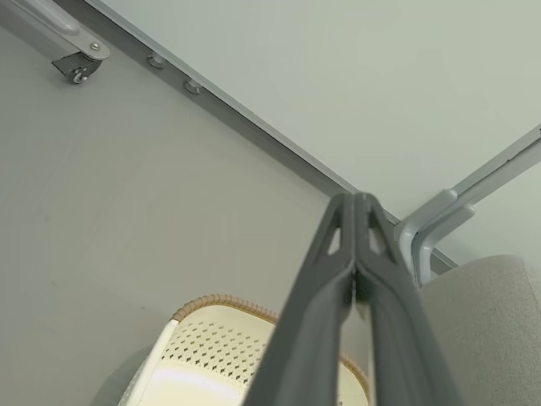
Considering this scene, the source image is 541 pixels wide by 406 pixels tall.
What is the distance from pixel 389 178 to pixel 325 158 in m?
0.156

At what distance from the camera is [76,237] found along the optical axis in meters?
0.589

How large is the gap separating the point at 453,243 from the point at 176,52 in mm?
783

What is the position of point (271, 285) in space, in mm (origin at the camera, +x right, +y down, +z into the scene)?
(5, 147, 721)

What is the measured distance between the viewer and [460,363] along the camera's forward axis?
1.868 feet

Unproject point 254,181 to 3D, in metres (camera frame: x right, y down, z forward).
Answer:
(-0.031, -0.046, 0.848)

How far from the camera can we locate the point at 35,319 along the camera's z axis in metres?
0.510

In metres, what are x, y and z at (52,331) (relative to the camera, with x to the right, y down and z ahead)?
(-0.253, 0.151, 0.512)

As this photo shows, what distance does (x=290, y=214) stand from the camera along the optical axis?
852mm

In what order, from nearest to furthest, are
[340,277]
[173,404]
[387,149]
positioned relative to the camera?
1. [340,277]
2. [173,404]
3. [387,149]

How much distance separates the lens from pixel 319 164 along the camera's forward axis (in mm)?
894

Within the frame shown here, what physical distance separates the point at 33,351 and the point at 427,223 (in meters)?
0.784

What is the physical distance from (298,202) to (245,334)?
16.77 inches

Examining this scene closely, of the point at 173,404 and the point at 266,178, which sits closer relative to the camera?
the point at 173,404

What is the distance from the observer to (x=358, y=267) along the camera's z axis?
3.07 inches

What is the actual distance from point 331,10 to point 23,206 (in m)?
0.558

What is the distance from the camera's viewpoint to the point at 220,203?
76.2 cm

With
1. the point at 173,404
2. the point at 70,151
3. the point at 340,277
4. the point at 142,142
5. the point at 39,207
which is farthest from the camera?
the point at 142,142

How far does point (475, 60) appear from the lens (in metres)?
0.660

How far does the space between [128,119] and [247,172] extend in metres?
0.244

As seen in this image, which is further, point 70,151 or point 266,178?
point 266,178

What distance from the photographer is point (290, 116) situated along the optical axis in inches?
32.65
